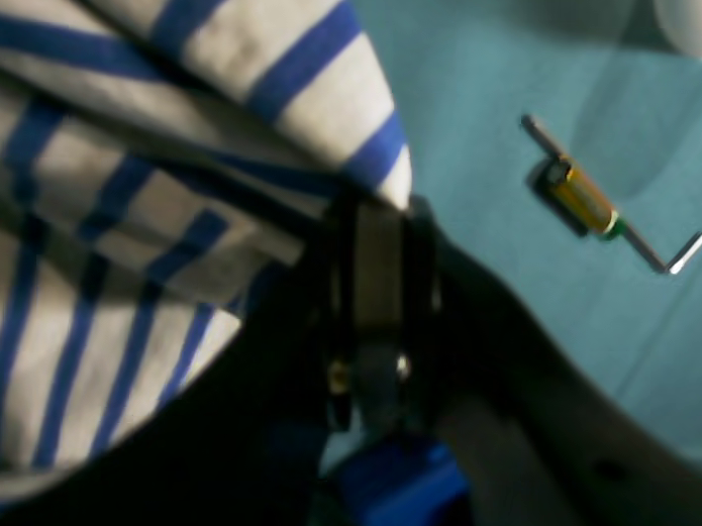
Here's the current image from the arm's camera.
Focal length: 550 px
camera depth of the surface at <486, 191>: 8.7 inches
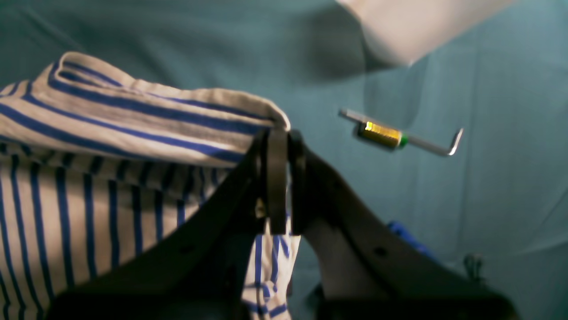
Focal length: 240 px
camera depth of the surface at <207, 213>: 2.8 inches
